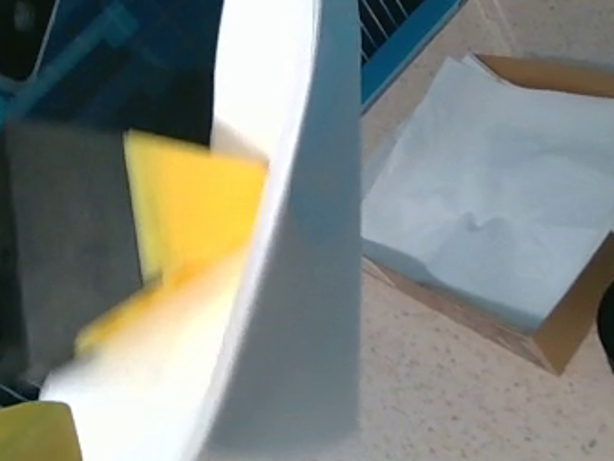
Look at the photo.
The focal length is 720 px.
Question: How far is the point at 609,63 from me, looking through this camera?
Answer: About 61.1cm.

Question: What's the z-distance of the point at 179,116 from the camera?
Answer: About 73.1cm.

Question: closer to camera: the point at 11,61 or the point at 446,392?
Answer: The point at 11,61.

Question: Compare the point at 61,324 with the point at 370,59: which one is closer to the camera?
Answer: The point at 61,324.

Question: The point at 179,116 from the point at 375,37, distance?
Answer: About 25.4cm.

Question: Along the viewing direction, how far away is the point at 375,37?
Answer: About 82.4cm.

